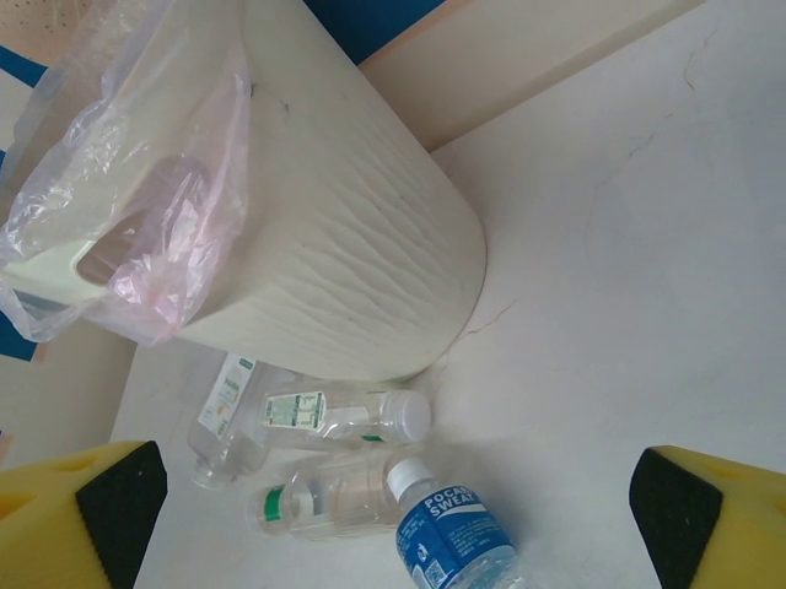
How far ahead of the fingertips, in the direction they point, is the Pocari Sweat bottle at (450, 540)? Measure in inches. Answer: Measured along the approach axis, the fingertips are short of the Pocari Sweat bottle at (450, 540) by 4.7 in.
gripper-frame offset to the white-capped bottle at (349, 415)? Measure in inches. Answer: The hand-frame displacement from the fingertips to the white-capped bottle at (349, 415) is 1.5 in to the left, 7.5 in down and 9.3 in forward.
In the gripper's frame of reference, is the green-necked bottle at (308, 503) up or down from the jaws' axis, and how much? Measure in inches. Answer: The up/down move of the end effector in its own frame that lines it up with the green-necked bottle at (308, 503) is 9.8 in down.
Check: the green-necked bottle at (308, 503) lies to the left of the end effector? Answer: Yes
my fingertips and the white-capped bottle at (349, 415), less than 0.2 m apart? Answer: No
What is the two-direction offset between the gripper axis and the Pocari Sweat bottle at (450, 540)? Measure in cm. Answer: The in-plane displacement from the gripper axis to the Pocari Sweat bottle at (450, 540) amounts to 3.2 cm to the right and 18.4 cm down.
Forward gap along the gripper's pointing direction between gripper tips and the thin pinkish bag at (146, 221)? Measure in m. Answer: In the gripper's forward direction, the gap from the tips to the thin pinkish bag at (146, 221) measures 0.140 m.
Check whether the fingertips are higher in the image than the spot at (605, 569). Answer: Yes.
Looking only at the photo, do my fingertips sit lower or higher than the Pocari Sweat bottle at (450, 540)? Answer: The fingertips are higher in the photo.
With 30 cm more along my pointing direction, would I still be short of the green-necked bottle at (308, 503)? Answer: No
